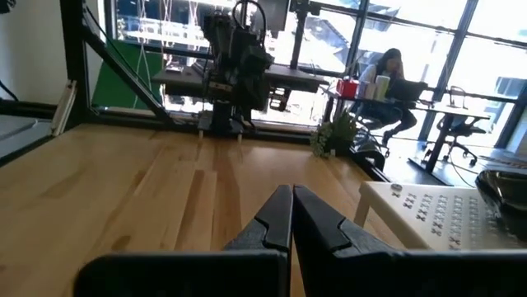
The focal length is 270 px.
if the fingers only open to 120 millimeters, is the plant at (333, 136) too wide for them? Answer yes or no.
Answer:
No.
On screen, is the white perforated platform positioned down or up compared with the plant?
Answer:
Down.
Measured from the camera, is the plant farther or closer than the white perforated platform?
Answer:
Farther.
